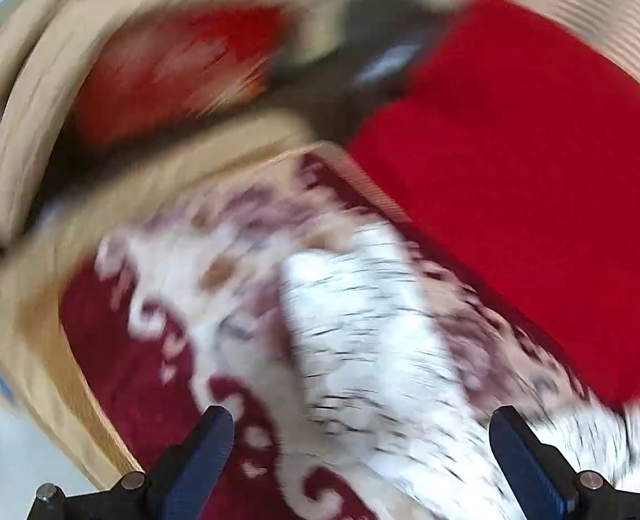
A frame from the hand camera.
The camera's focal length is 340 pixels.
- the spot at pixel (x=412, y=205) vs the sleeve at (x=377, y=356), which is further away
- I think the spot at pixel (x=412, y=205).
